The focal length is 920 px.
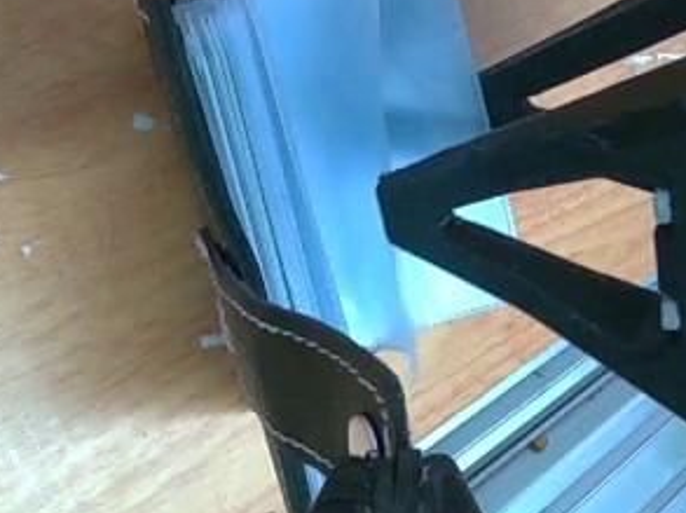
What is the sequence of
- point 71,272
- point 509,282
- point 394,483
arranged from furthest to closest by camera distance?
point 71,272 > point 509,282 > point 394,483

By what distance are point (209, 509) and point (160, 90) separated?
101mm

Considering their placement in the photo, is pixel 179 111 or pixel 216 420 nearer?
pixel 179 111

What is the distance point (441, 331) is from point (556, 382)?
5.7 cm

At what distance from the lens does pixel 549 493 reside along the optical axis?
11.89 inches

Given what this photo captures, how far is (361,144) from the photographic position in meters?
0.21

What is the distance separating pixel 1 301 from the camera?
0.632ft

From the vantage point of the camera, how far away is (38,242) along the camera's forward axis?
19.6cm

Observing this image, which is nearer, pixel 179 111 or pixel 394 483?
pixel 394 483

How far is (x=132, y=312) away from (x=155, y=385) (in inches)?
0.72

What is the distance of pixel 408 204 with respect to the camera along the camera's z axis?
0.19 metres

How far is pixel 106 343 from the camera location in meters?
0.21

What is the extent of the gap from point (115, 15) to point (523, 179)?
3.85 inches

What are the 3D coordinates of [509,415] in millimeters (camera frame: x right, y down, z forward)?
(52, 49, 289)

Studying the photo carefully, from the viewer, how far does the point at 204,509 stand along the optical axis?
0.23 metres

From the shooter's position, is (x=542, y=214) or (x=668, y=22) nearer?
(x=668, y=22)

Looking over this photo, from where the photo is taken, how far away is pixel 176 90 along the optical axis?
0.19 meters

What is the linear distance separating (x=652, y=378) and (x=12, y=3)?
0.14 m

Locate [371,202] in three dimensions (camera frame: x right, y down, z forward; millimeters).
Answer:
(7, -13, 217)

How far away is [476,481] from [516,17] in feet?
0.47

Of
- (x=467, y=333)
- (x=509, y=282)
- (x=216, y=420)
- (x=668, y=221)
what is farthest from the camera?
(x=467, y=333)

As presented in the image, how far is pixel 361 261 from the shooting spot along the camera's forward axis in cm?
21.7

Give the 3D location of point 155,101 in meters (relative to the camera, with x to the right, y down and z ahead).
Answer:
(-0.042, -0.035, 0.207)
